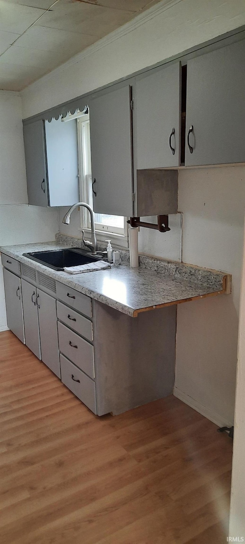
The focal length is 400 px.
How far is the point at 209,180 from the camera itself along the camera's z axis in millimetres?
2256

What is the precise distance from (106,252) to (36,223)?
3.94 feet

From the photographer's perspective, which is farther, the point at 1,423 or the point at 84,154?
the point at 84,154

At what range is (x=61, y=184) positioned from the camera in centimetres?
369

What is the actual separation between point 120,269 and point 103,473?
1.33 meters

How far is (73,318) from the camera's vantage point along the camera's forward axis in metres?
2.66

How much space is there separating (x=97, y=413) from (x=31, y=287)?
127 centimetres

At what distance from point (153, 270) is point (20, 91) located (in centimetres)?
241

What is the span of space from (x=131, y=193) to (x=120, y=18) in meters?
1.02

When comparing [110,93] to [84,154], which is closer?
[110,93]

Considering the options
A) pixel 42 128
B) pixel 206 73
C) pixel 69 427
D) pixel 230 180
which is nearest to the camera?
pixel 206 73

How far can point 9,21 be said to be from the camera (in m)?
2.31

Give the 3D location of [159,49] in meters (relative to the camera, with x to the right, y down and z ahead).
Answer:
(0.20, -1.24, 2.21)

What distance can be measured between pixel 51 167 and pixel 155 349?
1.95 metres

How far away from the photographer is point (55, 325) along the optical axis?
117 inches

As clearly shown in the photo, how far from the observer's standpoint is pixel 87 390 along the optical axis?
262 cm

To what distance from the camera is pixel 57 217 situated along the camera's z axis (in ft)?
14.0

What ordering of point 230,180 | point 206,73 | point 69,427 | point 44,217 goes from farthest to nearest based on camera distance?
point 44,217
point 69,427
point 230,180
point 206,73

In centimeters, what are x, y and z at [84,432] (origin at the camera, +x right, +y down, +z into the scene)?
(-23, 99, 244)

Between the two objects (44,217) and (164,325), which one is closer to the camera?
(164,325)

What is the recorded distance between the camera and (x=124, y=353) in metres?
2.55

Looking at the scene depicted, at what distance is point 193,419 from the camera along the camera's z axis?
2.54m

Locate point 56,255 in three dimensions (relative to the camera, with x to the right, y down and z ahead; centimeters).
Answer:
(-62, -15, 375)
